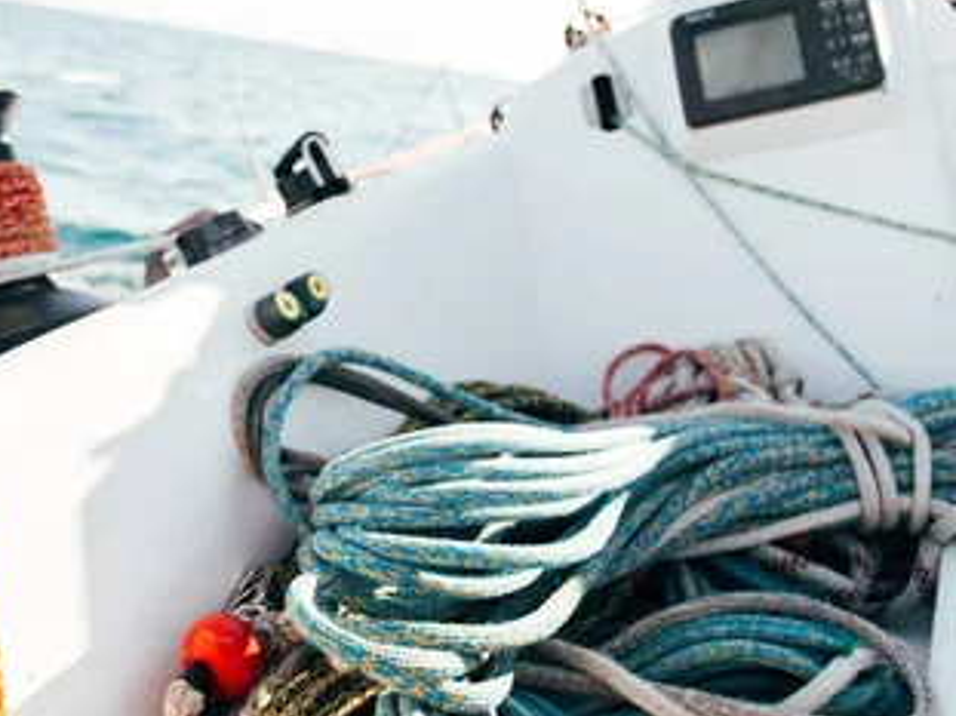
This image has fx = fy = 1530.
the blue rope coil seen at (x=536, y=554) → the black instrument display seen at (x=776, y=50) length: 2.6 feet
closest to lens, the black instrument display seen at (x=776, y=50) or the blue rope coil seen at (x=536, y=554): The blue rope coil
